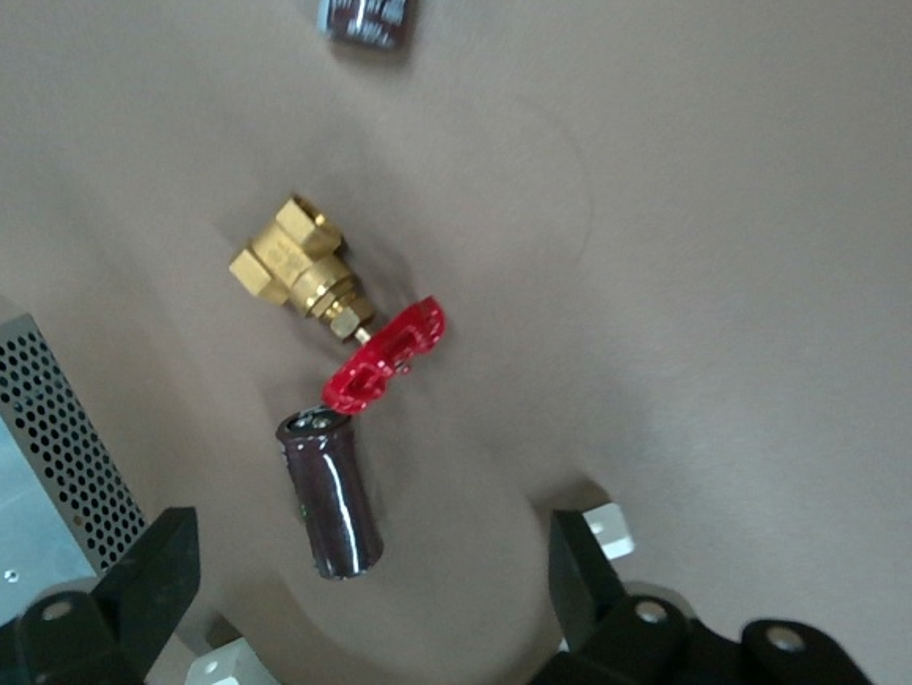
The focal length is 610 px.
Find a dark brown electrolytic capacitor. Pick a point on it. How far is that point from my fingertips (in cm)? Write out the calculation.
Where the fingertips would meet: pixel (373, 544), depth: about 16.4 cm
Dark brown electrolytic capacitor: pixel (317, 436), depth: about 22.3 cm
Ahead = object depth - fingertip depth = 22.3 - 16.4 = 5.9 cm
Right of the fingertips: about -2.4 cm
Down from the fingertips: about -1.7 cm
Total distance = sqrt(ahead^2 + right^2 + down^2) = sqrt(5.9^2 + (-2.4)^2 + (-1.7)^2) = 6.6 cm
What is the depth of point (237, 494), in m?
0.259
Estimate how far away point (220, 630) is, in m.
0.276
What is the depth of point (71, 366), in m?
0.248
